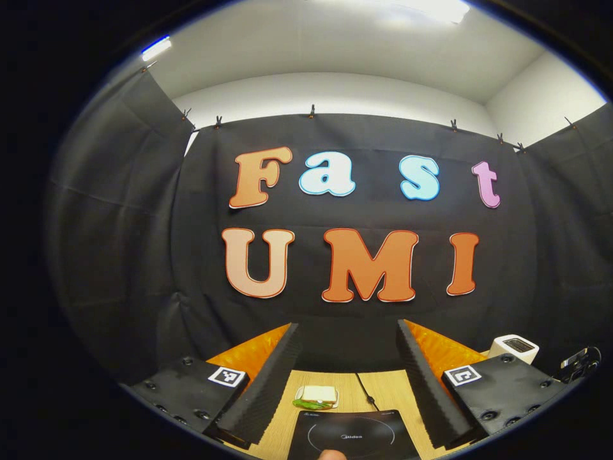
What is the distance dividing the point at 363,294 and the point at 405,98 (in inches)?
87.46

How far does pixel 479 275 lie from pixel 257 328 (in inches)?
39.29

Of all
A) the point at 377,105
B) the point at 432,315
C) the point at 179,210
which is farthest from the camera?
the point at 377,105

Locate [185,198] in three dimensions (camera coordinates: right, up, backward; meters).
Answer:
(-0.574, 0.163, -0.825)

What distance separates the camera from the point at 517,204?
62.3 cm

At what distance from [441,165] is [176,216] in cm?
123.5

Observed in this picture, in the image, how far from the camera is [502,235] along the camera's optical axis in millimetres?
625

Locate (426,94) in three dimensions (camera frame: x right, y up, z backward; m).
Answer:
(1.279, 1.816, -1.547)

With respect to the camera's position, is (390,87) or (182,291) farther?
(390,87)

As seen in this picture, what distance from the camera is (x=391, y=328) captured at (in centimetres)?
66.8

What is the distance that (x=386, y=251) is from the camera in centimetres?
69.7

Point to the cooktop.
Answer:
(351,436)

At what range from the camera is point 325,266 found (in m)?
0.74

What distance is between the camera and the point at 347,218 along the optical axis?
752mm

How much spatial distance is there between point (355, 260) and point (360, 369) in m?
0.55

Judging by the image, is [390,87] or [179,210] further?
[390,87]

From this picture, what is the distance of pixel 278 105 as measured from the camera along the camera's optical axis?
1656mm

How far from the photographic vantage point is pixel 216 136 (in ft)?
3.06
